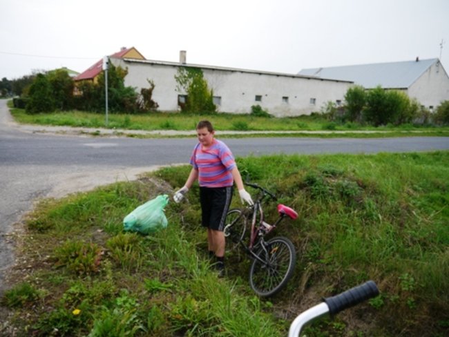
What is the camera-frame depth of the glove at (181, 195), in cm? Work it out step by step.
Edge pixels: (187, 187), (174, 201)
Real size across the view ≈ 18.4 cm
Size in pixels = √((187 − 174)² + (201 − 187)²) = 19 px
Focal length ≈ 360 px
Distance = focal length × real size ÷ size in pixels = 360 × 18.4 ÷ 19 = 348.6 cm
